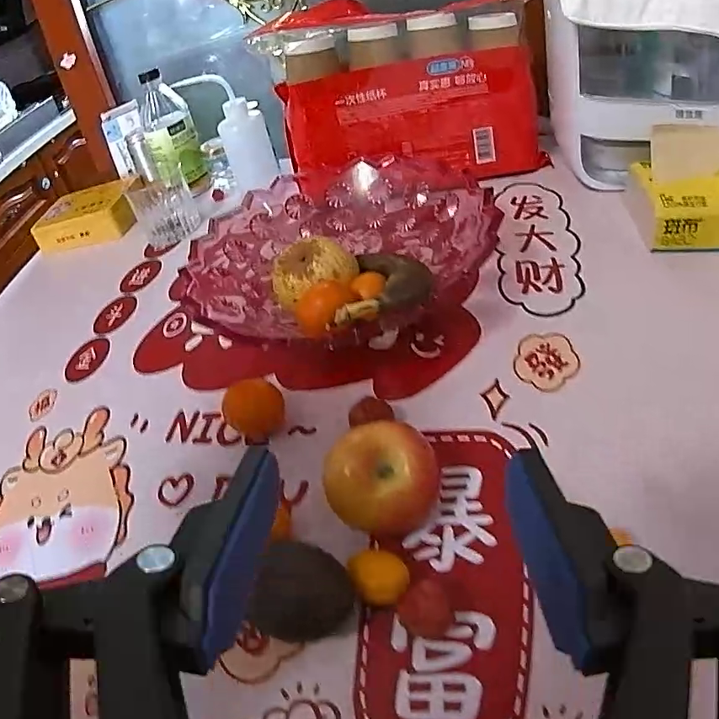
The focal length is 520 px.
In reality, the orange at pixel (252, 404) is 4.5 cm wide.
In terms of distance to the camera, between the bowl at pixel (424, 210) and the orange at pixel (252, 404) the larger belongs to the bowl.
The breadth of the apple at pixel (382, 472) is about 6.3 cm.
